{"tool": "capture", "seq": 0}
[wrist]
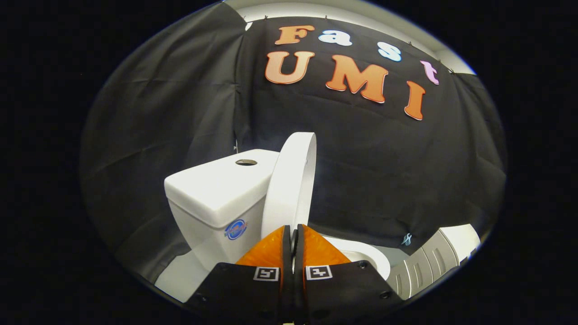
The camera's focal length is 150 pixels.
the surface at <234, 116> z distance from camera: 104.8 centimetres
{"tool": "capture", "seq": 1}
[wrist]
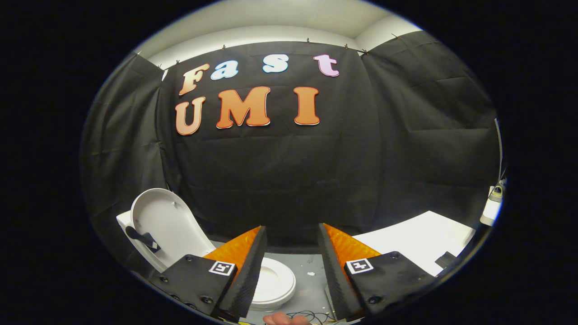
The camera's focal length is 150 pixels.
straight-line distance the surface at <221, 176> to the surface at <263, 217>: 47.9 centimetres
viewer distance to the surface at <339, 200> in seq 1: 102.9 centimetres
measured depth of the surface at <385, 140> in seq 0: 82.1 centimetres
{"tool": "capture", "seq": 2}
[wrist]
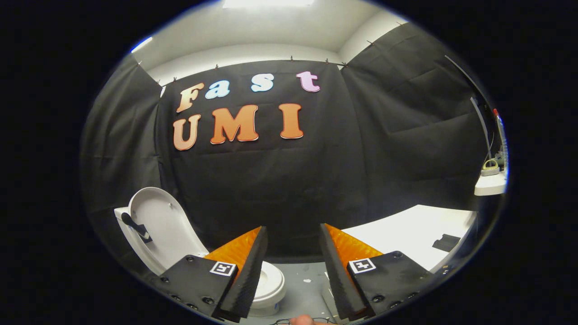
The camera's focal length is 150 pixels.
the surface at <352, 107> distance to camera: 108.7 centimetres
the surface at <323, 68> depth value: 111.1 centimetres
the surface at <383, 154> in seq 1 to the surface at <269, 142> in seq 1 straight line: 82.9 centimetres
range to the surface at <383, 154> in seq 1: 94.4 centimetres
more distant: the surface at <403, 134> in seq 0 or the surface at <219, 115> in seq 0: the surface at <219, 115> in seq 0
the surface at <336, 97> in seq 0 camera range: 83.0 centimetres
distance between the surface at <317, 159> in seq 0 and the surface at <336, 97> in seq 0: 49.9 centimetres
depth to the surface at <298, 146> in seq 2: 107.7 centimetres
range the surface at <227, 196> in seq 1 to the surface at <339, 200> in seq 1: 85.0 centimetres
